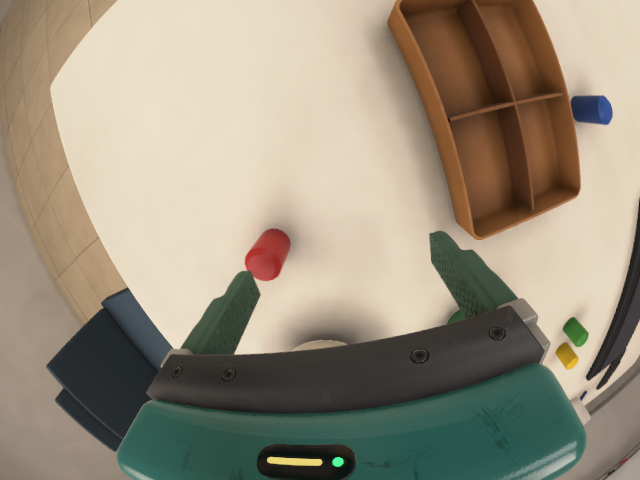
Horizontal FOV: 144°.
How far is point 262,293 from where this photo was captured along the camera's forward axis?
9.31 inches

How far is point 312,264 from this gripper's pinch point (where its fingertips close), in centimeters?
7.1

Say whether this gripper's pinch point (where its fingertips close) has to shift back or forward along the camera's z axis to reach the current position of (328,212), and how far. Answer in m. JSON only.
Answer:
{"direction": "forward", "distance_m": 0.049}

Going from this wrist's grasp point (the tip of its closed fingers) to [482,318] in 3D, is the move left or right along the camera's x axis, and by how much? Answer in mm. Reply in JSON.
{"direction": "right", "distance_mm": 31}

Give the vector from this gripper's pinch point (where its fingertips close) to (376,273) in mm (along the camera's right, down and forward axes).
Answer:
(38, 13, 67)

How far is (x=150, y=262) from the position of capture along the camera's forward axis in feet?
0.77

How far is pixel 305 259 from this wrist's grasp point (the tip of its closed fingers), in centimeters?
7.1

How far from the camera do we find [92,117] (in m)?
0.17

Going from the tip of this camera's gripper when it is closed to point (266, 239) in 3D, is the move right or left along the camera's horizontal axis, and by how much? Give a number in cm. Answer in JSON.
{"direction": "left", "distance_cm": 5.2}

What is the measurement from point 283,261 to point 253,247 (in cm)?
2.4

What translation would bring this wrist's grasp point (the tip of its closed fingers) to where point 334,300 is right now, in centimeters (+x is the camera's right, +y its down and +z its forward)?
(0.2, 4.1, 8.2)

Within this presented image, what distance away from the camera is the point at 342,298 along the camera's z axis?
232 millimetres

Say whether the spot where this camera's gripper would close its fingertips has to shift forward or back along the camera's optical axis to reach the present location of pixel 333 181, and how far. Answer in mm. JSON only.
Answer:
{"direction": "forward", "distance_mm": 39}

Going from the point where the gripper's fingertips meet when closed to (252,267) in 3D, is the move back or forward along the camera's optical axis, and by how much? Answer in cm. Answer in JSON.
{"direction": "forward", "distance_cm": 2.5}

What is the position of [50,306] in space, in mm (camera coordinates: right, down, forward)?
(-2339, 577, 1247)

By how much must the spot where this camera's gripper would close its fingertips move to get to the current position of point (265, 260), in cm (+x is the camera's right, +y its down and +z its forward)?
(-5.0, -0.2, 2.2)

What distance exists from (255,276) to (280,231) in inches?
1.79

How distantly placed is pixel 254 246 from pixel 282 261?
0.076 feet

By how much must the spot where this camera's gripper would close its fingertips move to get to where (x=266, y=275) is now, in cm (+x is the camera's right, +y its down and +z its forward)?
(-5.0, 0.9, 2.7)

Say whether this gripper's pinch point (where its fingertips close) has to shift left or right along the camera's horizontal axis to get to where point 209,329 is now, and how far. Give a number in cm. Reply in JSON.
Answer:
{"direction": "left", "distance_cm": 6.3}
